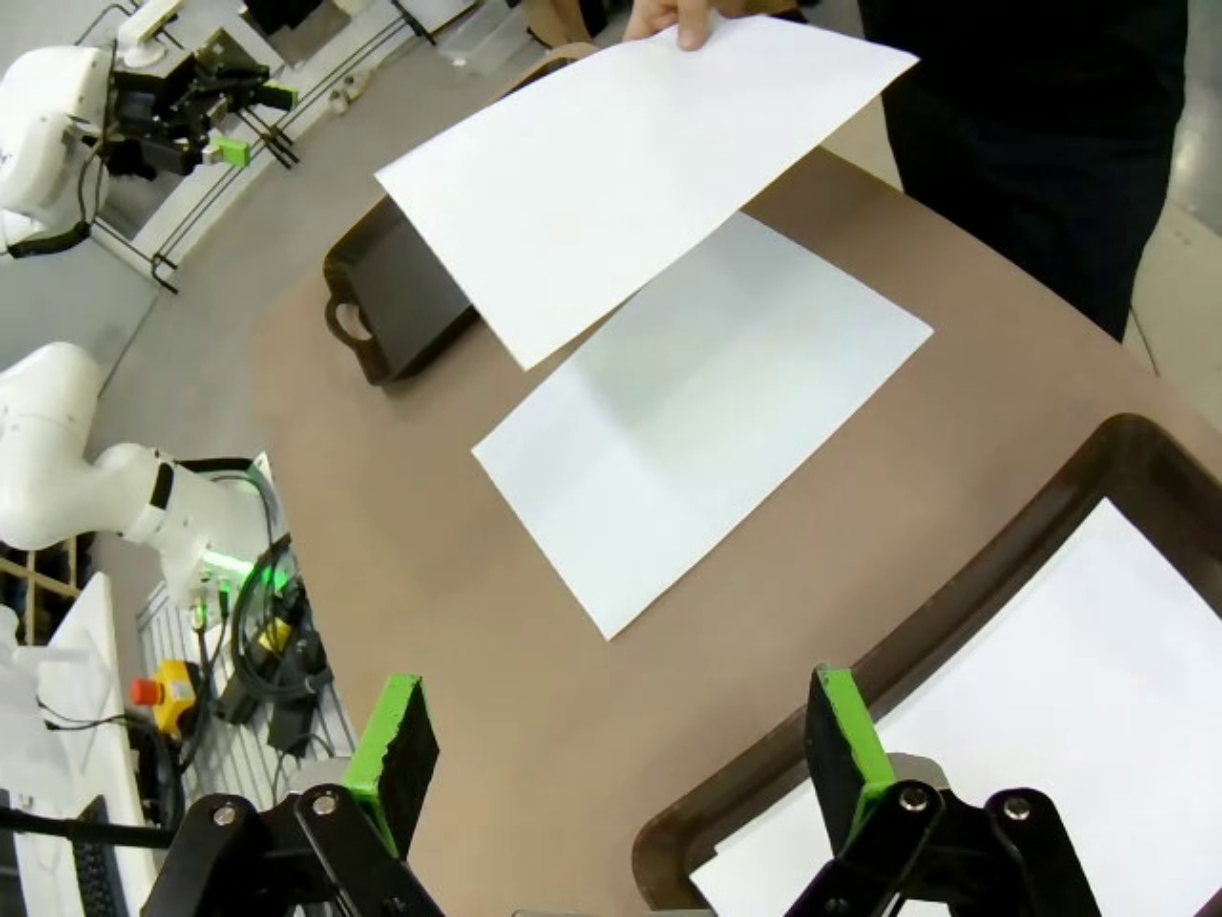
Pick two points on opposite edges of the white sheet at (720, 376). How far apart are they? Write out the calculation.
Physical span ≈ 29.4 cm
Endpoints: (540, 547), (836, 268)
Span in pixels = √((836 - 540)² + (547 - 268)²) = 407 px
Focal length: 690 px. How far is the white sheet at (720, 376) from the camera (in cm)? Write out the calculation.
Depth = focal length · physical span / span in pixels = 690 · 29.4 / 407 = 49.8 cm
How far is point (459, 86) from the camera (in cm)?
278.7
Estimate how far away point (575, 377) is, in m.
0.534
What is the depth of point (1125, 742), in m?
0.269
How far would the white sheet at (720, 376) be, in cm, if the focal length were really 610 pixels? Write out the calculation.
Depth = focal length · physical span / span in pixels = 610 · 29.4 / 407 = 44.1 cm
